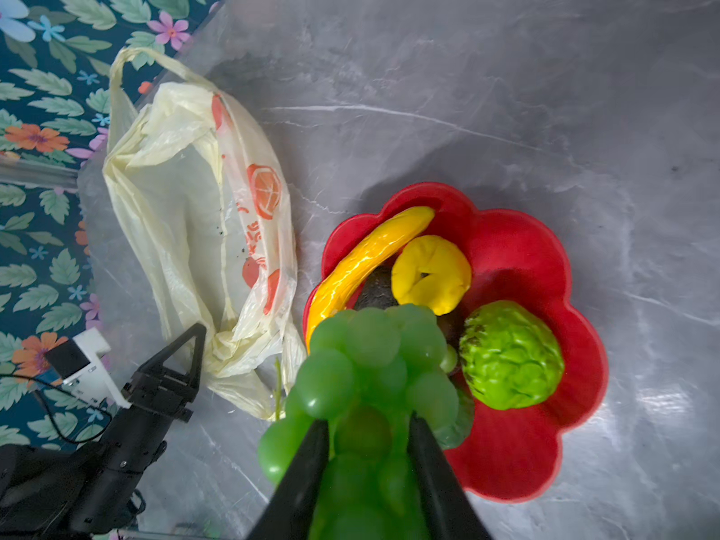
Q: Which is nearest the camera out of pixel [238, 47] and pixel [396, 292]?
A: pixel [238, 47] B: pixel [396, 292]
A: B
Q: Figure out whether pixel [584, 501] or pixel [510, 395] is nearer the camera.
A: pixel [510, 395] B: pixel [584, 501]
A: A
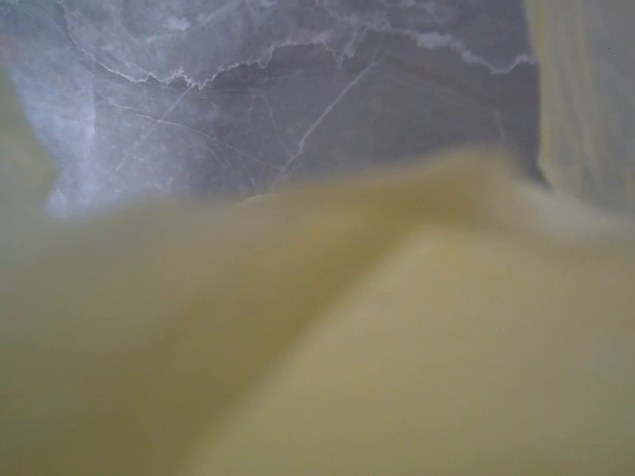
Q: Which is nearest the camera out of pixel [199, 413] and pixel [124, 104]?
A: pixel [199, 413] B: pixel [124, 104]
A: A
Q: Figure out whether pixel [335, 78] or pixel [35, 47] is nearer the camera.
A: pixel [335, 78] B: pixel [35, 47]
A: A
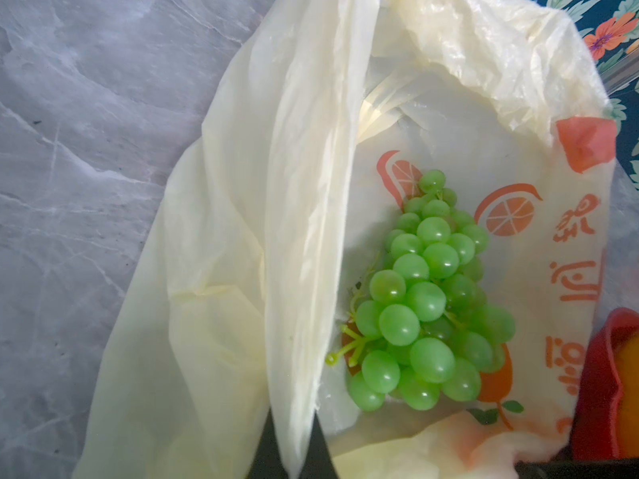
Q: Which is nearest the camera out of pixel [167, 363] and pixel [96, 52]?
A: pixel [96, 52] B: pixel [167, 363]
A: B
Q: Figure out whether pixel [126, 287] or pixel [131, 453] is nearer the camera.
A: pixel [131, 453] B: pixel [126, 287]
A: A
